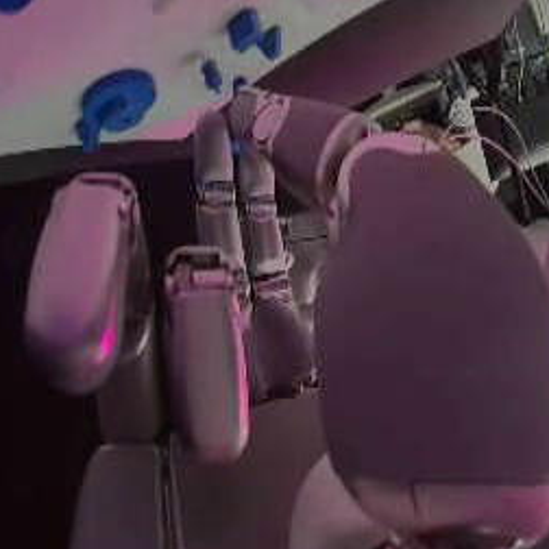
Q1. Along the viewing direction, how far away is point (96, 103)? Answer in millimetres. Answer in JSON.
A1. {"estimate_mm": 184}

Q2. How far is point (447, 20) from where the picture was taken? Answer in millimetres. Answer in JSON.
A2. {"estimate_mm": 299}

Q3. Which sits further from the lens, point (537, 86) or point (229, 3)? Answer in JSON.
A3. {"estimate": "point (537, 86)"}

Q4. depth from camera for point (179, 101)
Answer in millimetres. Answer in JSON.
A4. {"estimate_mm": 271}

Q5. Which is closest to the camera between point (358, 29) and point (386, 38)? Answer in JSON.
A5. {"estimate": "point (358, 29)"}

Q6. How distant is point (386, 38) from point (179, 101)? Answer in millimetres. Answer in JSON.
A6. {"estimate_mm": 264}

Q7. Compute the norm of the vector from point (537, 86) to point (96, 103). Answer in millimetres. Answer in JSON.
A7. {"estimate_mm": 1697}

